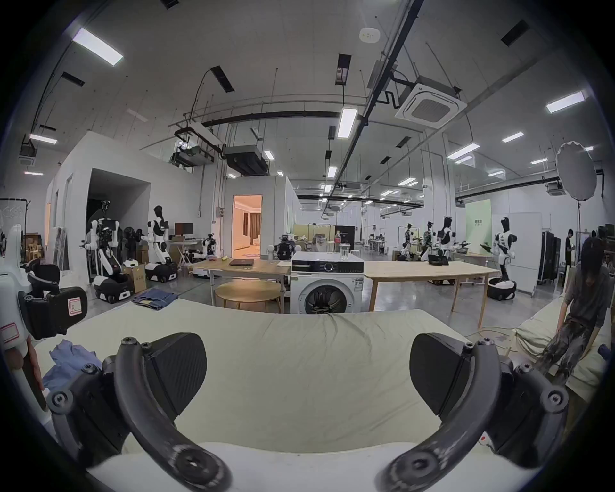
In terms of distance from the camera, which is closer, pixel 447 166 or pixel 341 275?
pixel 341 275

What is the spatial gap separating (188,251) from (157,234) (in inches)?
35.74

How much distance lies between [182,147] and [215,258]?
191.88 inches

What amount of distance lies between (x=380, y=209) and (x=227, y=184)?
21.561ft

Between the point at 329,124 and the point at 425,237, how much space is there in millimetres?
5199

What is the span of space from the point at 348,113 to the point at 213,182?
4.874m

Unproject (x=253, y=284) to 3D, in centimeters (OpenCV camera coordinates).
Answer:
(-65.2, 45.8, 209.4)

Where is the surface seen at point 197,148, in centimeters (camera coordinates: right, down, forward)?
(-327.6, -288.8, 425.9)

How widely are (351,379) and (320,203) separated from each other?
8.166 m

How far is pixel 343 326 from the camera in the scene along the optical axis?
0.880m

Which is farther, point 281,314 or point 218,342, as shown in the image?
point 281,314

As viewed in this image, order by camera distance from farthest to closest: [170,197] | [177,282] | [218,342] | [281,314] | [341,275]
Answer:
[170,197], [177,282], [341,275], [281,314], [218,342]

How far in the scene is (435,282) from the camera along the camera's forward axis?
345.8 cm

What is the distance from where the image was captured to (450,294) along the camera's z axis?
2.735m

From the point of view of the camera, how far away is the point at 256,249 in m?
6.746

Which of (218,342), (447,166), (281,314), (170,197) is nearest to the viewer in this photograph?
(218,342)

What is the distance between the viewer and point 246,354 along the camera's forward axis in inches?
24.31

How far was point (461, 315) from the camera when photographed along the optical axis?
186.9 centimetres

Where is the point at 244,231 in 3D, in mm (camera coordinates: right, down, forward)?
(-2399, -575, 6694)

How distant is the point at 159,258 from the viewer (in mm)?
2947

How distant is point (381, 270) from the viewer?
1.564 metres

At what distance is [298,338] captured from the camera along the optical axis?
0.767 m

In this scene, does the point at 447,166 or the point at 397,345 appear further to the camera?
the point at 447,166
